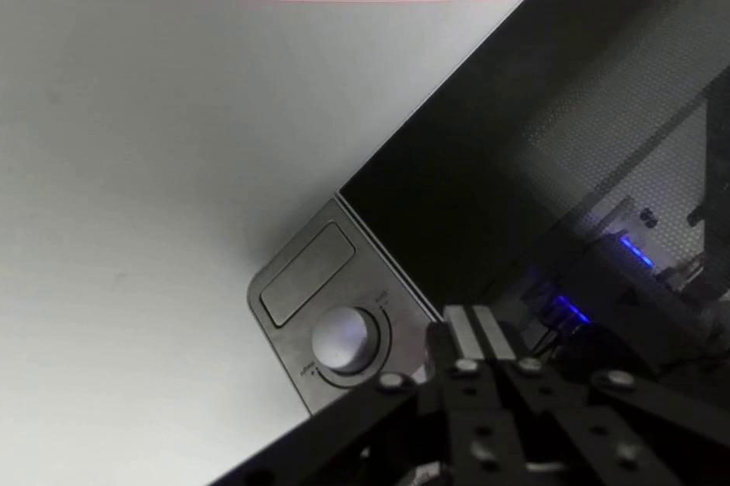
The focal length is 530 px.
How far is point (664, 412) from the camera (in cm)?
10.7
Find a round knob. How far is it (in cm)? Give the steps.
Pixel: (344, 339)
Opposite edges: (330, 369), (360, 309)
Apparent size = √((360 − 330)² + (369 − 309)²) = 67 px
True size ≈ 3.1 cm
Depth = focal length × true size / apparent size = 530 × 3.1 / 67 = 24.5 cm
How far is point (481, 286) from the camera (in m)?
0.23
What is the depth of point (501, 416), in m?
0.10
